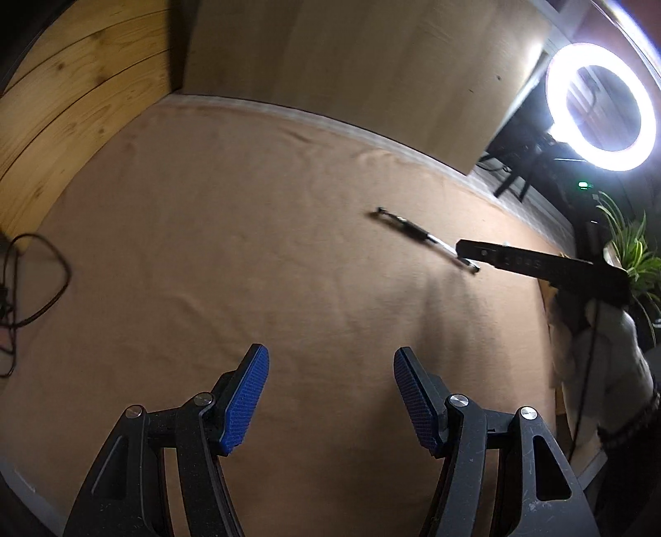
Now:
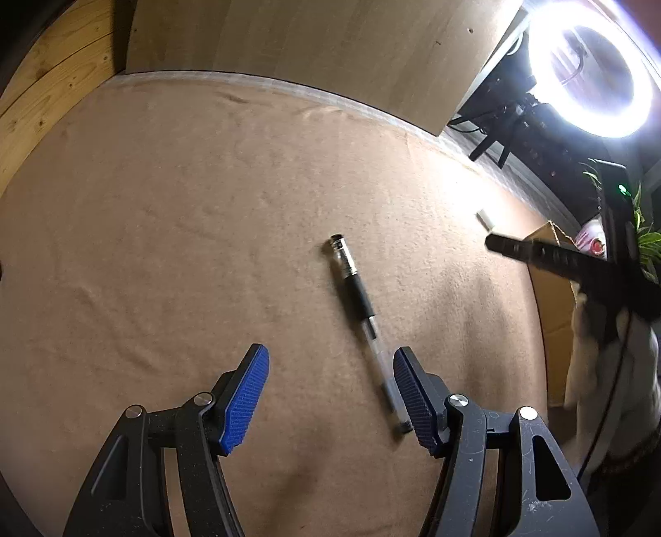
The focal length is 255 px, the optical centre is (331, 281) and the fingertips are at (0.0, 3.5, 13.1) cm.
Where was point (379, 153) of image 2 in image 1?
[422, 195]
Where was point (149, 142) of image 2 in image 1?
[228, 172]
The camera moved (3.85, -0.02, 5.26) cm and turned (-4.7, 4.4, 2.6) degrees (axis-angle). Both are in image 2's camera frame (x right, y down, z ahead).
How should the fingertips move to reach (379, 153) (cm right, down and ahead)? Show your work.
Same point in image 1: (422, 195)
Lens distortion: too large to triangulate
Depth by eye ≈ 26.0 cm
Right of the camera ≈ 5.3 cm
Down from the camera ≈ -14.6 cm
Offset = (right, down, depth) − fingertips = (5.3, -14.6, 26.0) − (0.0, 3.5, 13.1) = (5.3, -18.1, 12.9) cm
Would the fingertips close on that exact spot? no
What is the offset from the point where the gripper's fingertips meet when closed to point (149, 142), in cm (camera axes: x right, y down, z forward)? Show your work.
Same point in image 1: (228, 172)
Lens distortion: too large to triangulate
Depth by eye ≈ 16.6 cm
Right of the camera ≈ -17.1 cm
Down from the camera ≈ -13.0 cm
Offset = (right, down, depth) − fingertips = (-17.1, -13.0, 16.6) − (0.0, 3.5, 13.1) = (-17.1, -16.5, 3.5) cm
Would the fingertips close on that exact spot? no
